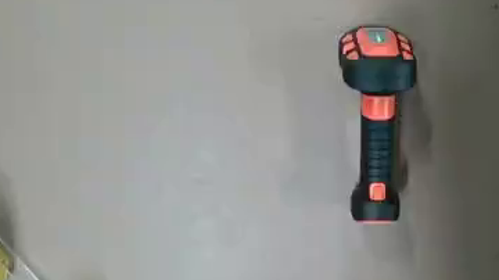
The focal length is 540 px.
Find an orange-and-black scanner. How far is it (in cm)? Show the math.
Location: (377, 63)
Opposite edges: (375, 26), (388, 221)
Span in the image = √((388 − 375)² + (221 − 26)²) = 195 px
True span ≈ 18.6 cm
Depth = focal length × true span / span in the image = 540 × 18.6 / 195 = 51.5 cm
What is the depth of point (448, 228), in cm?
59.4
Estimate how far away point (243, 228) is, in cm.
59.3
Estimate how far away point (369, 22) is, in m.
0.56
